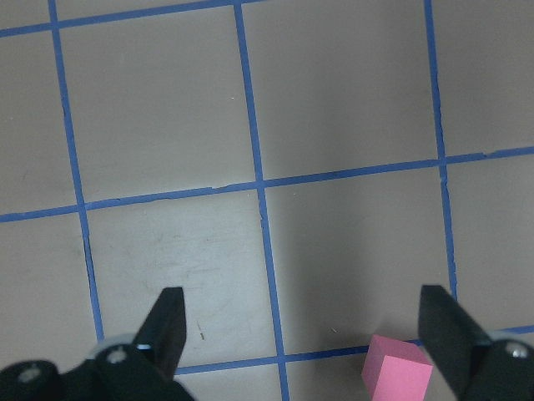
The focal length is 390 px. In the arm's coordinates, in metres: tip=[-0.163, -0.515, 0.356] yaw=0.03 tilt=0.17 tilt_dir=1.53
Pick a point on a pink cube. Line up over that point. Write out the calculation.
Pink cube: pixel (397, 369)
Spot straight below the gripper: (286, 218)
Offset right in the picture ≈ 0.129 m
Offset up in the picture ≈ -0.178 m
Picture right, in the arm's axes = (cos(yaw), sin(yaw)) = (cos(0.03), sin(0.03)) = (1.000, 0.030)
Picture up, in the arm's axes = (-sin(yaw), cos(yaw)) = (-0.030, 1.000)
Move = offset right * picture right + offset up * picture up = 0.129 * (1.000, 0.030) + (-0.178) * (-0.030, 1.000) = (0.134, -0.174) m
New position = tip + move = (-0.163, -0.515) + (0.134, -0.174) = (-0.029, -0.689) m
Length of the move = sqrt(0.134^2 + (-0.174)^2) = 0.220 m
Lined up to begin with (within 0.02 m)? 0.220 >= 0.02, so no
